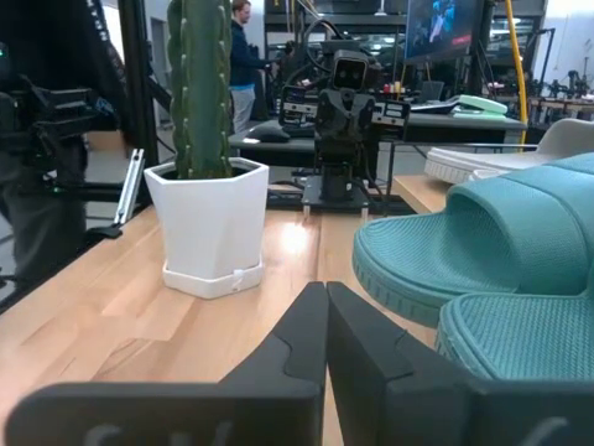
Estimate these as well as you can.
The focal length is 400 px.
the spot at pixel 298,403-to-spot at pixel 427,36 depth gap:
1118mm.
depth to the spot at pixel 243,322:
424mm.
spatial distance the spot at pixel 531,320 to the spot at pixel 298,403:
128mm.
